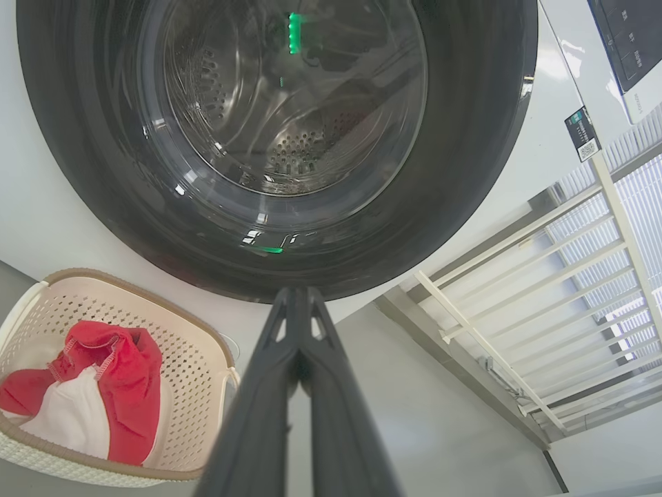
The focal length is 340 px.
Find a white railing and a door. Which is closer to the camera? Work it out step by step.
White railing: at (511, 277), depth: about 159.5 cm
Door: at (477, 138), depth: about 33.8 cm
Depths: 33.8 < 159.5
Answer: door
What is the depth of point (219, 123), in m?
0.422
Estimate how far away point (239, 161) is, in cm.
44.3
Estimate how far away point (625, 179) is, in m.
1.372
